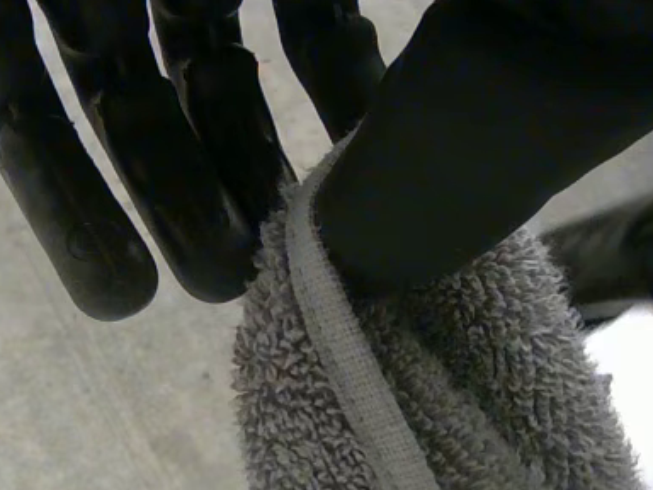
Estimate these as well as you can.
[request] Find the distance between the spot at (94,427) and the camera. No need to be exact. Tell me briefly.
[reply] The depth is 647 mm.
[request] Estimate the real-world distance between the spot at (283,99) and the spot at (94,427). No need to be exact. Tell me briefly.
[reply] Around 434 mm, point to point.
[request] Guess how far the spot at (199,363) is from the lens. No need to be exact. Tell me briefly.
[reply] It's roughly 714 mm from the lens.
[request] The spot at (267,21) or the spot at (111,395): which one is nearer the camera? Tell me briefly.
[reply] The spot at (111,395) is closer to the camera.
[request] Estimate depth: the spot at (283,99). No need to be exact. Tell me briefly.
[reply] Somewhere near 817 mm.
[request] Is the spot at (165,273) more distant from the camera than 1000 mm?
[reply] no
[request] depth from camera for the spot at (215,329)
No need to be exact. Tell me briefly.
[reply] Its depth is about 729 mm.
